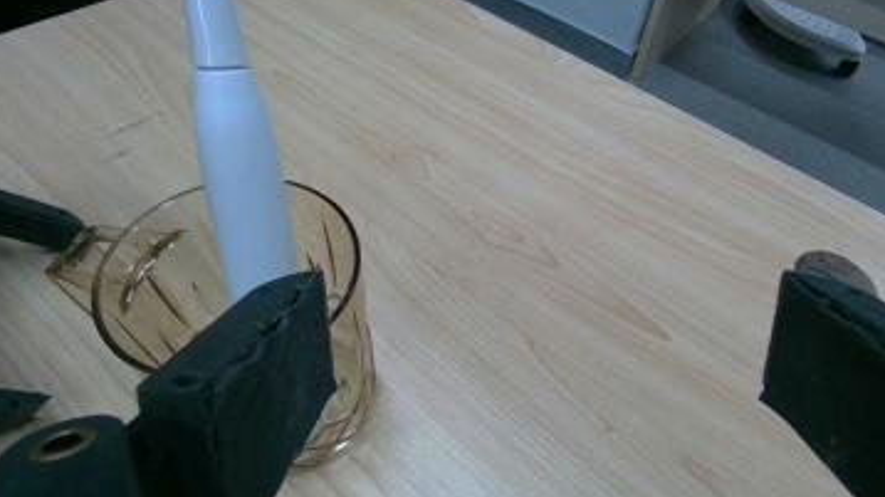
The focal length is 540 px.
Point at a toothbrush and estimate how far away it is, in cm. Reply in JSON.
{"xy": [236, 152], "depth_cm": 16.0}
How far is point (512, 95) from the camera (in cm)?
39.8
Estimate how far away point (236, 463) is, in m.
0.06
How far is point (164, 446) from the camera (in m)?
0.06
